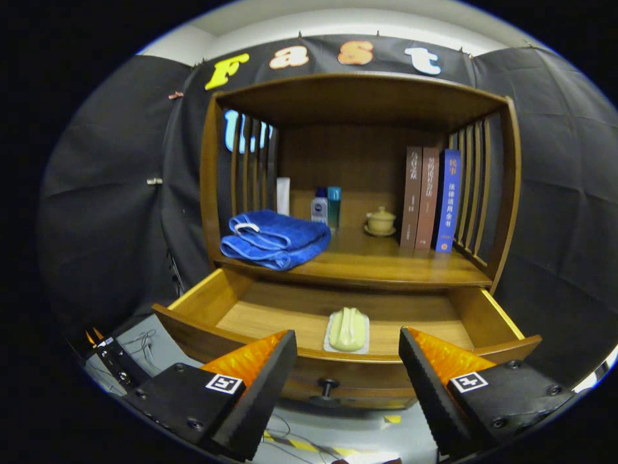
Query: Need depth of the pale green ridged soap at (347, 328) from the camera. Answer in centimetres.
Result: It's roughly 31.4 centimetres from the lens.
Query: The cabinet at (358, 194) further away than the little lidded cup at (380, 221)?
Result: yes
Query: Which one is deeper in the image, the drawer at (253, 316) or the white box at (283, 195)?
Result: The white box is further away.
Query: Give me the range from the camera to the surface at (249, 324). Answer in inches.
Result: That's 14.5 inches.
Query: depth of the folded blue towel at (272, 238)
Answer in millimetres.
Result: Its depth is about 410 millimetres.
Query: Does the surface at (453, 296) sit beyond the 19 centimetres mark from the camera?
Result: yes
